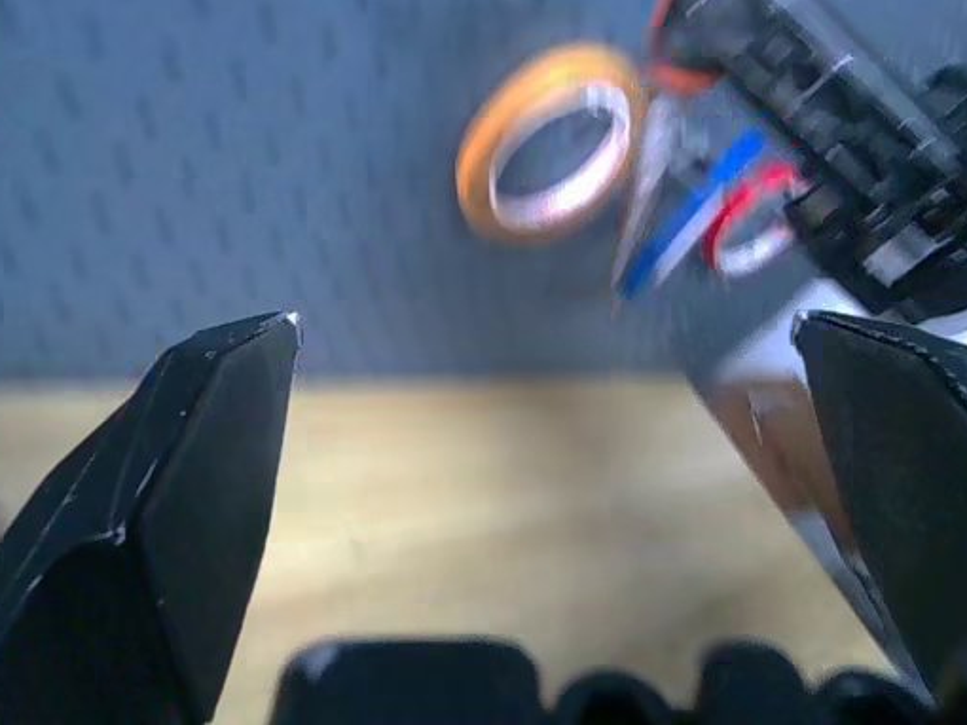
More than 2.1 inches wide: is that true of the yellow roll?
yes
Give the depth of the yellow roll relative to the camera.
14.3 inches
